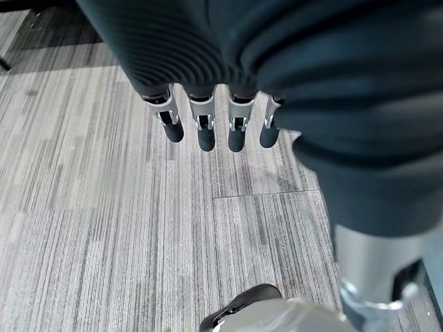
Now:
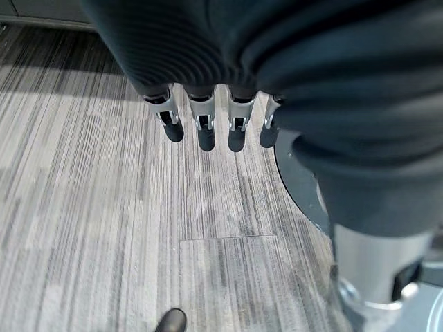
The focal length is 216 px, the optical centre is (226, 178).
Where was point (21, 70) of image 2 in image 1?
[54, 51]
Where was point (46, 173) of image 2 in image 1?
[83, 141]
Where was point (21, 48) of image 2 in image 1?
[54, 30]
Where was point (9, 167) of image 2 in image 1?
[51, 138]
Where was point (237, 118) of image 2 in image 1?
on the gripper
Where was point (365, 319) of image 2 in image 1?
on the gripper
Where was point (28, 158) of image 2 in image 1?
[66, 128]
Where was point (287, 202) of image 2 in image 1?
hidden
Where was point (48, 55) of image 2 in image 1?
[77, 33]
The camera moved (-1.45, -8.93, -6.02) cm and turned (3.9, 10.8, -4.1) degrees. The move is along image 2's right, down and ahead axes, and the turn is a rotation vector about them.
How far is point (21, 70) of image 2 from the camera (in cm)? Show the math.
Same point in image 1: (54, 51)
Lens distortion: small
With the camera's turn undone = (54, 51) rotated by (-3.9, -10.8, 4.1) degrees = (-4, 34)
Shift in y = 34 - 70 = -36 px
Pixels from centre = 34 - 178 = -144 px
Depth = (focal length × move down - pixels from centre × move ahead) / shift = (216 × (-8.93) - (-144) × (-6.02)) / (-36) = (-1928.88 - 866.88) / (-36) = -2795.76 / (-36) = 77.7 cm
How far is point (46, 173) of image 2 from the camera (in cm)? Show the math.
Same point in image 1: (83, 141)
Lens distortion: small
With the camera's turn undone = (83, 141) rotated by (-3.9, -10.8, 4.1) degrees = (21, 138)
Shift in y = 138 - 173 = -35 px
Pixels from centre = 138 - 178 = -40 px
Depth = (focal length × move down - pixels from centre × move ahead) / shift = (216 × (-8.93) - (-40) × (-6.02)) / (-35) = (-1928.88 - 240.8) / (-35) = -2169.68 / (-35) = 62.0 cm
